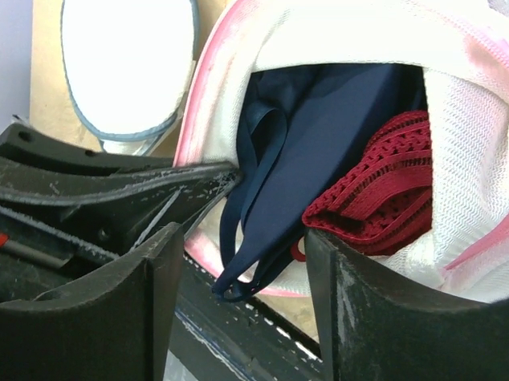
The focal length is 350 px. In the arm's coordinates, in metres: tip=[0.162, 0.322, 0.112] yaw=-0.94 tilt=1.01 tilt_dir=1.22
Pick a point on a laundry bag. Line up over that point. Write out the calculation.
Laundry bag: pixel (454, 42)
Where the gripper would land: (266, 224)
Error right in the image ≈ 0.074 m
Error up in the image ≈ 0.065 m
Image right, in the arm's axes = (cos(yaw), sin(yaw)) = (cos(-0.94), sin(-0.94)) = (0.590, -0.808)
Image up, in the arm's axes = (-sin(yaw), cos(yaw)) = (0.808, 0.590)
Move = error right × image right + error up × image up = 0.074 × (0.590, -0.808) + 0.065 × (0.808, 0.590) = (0.096, -0.021) m
New position = tip + move = (0.162, 0.322) + (0.096, -0.021) = (0.258, 0.301) m
Length of the move = √(0.096² + (-0.021)²) = 0.098 m
Lined up already (within 0.02 m)? 0.098 ≥ 0.02, so no
